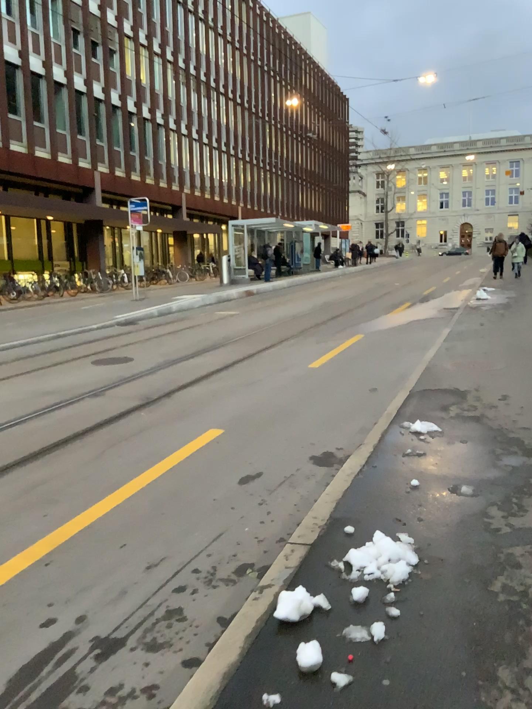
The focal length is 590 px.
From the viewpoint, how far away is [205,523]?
3.60 m

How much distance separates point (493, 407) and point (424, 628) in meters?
2.99

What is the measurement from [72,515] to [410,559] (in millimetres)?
2150

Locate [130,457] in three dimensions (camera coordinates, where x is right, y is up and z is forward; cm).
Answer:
(-110, -90, 484)

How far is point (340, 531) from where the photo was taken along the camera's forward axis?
3197mm

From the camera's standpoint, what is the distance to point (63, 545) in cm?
337

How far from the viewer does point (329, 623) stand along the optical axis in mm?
2400

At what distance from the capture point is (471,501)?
3426mm

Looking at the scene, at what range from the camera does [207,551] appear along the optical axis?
3.25 m

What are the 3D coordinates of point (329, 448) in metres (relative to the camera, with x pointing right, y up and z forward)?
(0.52, -0.83, 4.78)

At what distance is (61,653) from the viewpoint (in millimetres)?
2477

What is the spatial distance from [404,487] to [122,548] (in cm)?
174

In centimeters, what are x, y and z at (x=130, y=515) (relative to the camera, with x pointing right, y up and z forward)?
(-86, -107, 376)

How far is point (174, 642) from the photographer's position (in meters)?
2.52

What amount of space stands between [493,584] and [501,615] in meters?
0.21

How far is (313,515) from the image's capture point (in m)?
3.50
